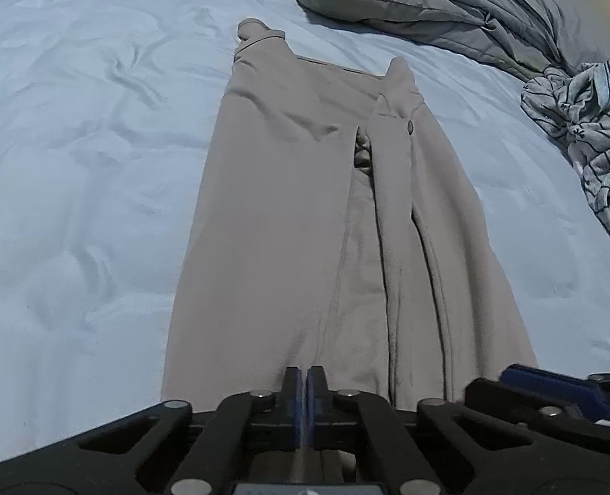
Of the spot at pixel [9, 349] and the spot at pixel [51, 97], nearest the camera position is the spot at pixel [9, 349].
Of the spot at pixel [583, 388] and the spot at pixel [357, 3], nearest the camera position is the spot at pixel [583, 388].
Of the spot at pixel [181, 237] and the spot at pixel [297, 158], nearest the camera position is the spot at pixel [181, 237].
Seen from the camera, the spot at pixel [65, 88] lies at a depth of 28.4 cm.
